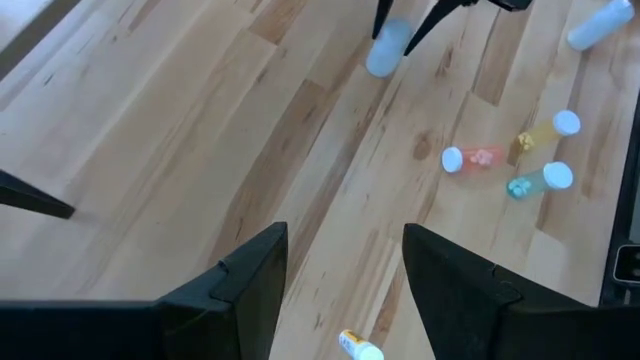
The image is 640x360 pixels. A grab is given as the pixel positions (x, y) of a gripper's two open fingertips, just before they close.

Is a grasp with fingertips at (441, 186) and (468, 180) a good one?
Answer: No

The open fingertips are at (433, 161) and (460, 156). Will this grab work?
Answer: Yes

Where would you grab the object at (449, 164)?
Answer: [[444, 146], [450, 177]]

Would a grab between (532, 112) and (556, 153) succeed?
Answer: Yes

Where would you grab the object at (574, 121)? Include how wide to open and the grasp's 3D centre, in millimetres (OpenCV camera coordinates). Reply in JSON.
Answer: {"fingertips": [[534, 114], [555, 151]], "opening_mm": 47, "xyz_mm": [248, -56, 358]}

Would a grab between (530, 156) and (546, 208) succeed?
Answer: Yes

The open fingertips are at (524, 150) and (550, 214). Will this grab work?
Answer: Yes

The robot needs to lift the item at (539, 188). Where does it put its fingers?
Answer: [[528, 160], [545, 203]]

